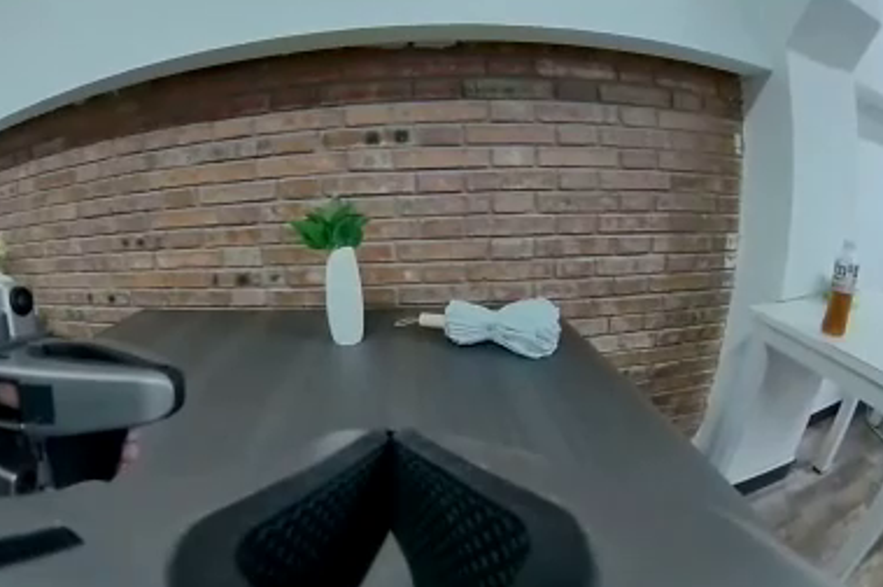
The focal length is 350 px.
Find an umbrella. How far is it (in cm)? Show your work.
Position in the image: (506, 329)
Edge pixels: (443, 328), (557, 328)
Span in pixels = 557 - 443 = 114 px
True span ≈ 21.9 cm
Depth = focal length * true span / span in pixels = 350 * 21.9 / 114 = 67.2 cm
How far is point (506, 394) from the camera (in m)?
0.526
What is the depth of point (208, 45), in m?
0.698
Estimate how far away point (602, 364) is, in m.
0.584
